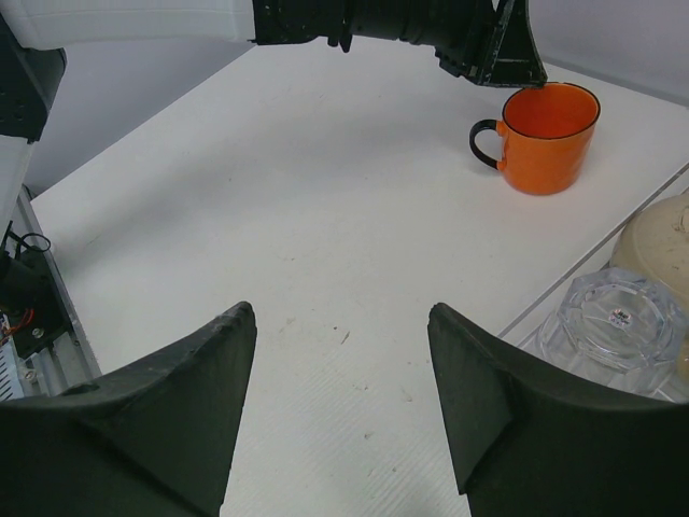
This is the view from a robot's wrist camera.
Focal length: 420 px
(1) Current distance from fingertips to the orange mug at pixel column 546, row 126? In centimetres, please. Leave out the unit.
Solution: 41.5
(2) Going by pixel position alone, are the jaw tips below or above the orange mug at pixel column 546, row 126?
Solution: below
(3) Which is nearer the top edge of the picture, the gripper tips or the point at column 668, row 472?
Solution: the gripper tips
